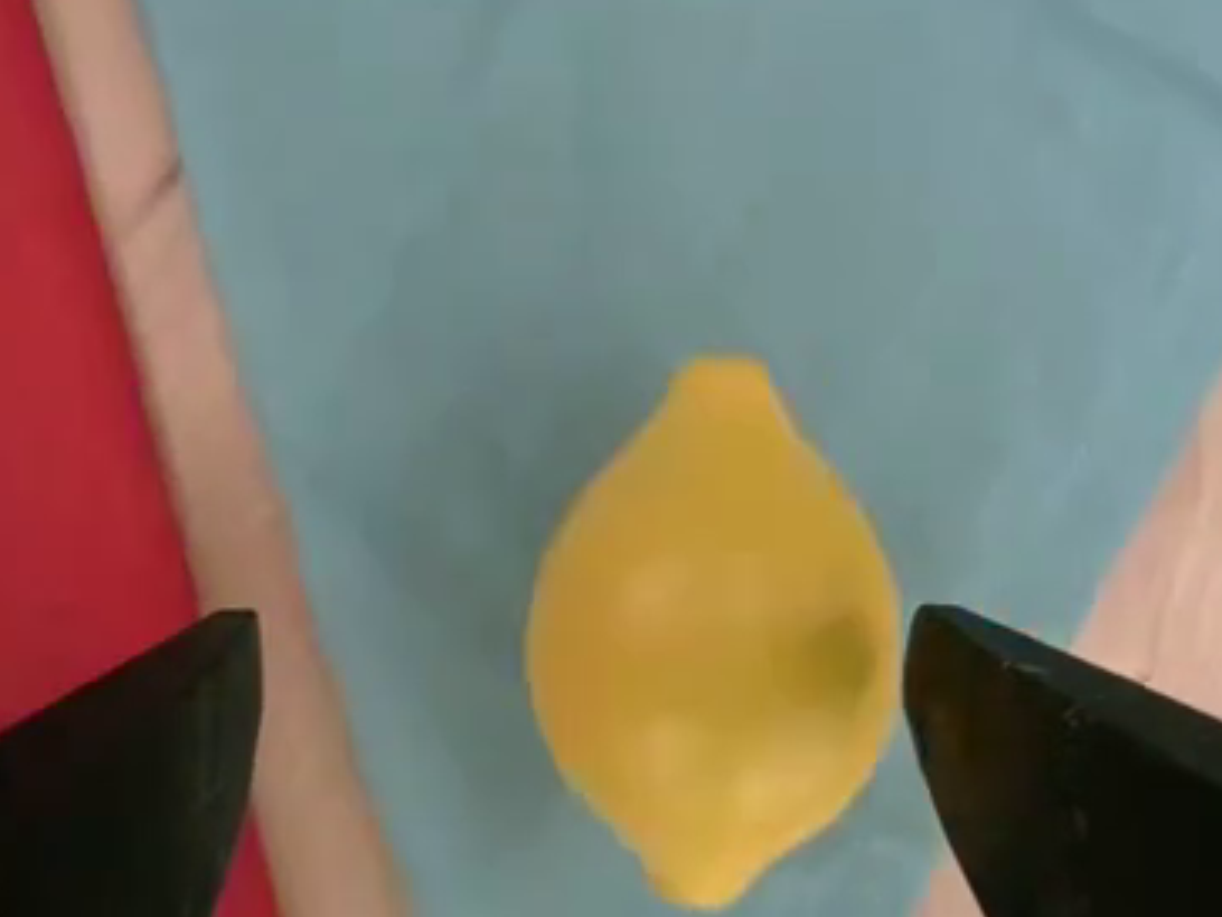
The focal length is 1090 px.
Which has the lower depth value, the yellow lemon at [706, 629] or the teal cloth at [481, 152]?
The yellow lemon
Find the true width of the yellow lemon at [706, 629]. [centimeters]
4.5 centimeters
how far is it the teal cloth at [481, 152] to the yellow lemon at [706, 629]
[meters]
0.069 meters
